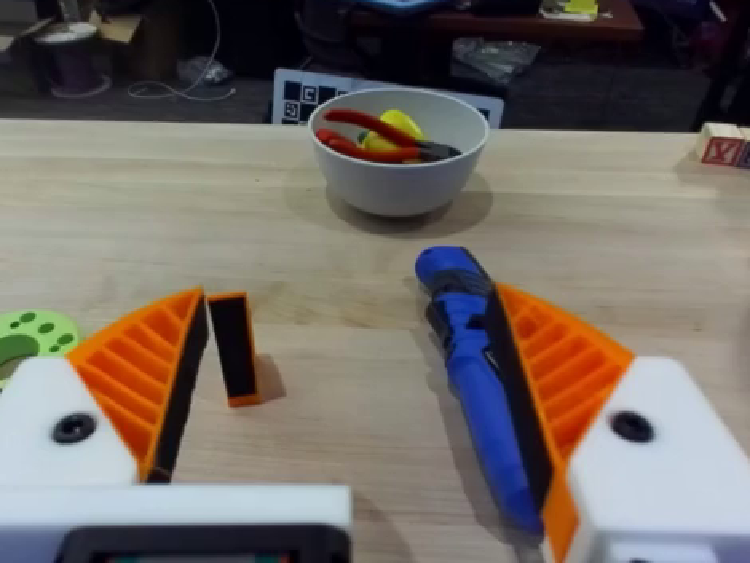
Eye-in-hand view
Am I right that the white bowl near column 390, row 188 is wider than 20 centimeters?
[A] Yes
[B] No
B
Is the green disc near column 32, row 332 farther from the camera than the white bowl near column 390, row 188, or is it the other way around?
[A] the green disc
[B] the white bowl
B
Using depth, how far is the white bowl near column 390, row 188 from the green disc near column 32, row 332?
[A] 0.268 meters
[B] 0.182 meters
A
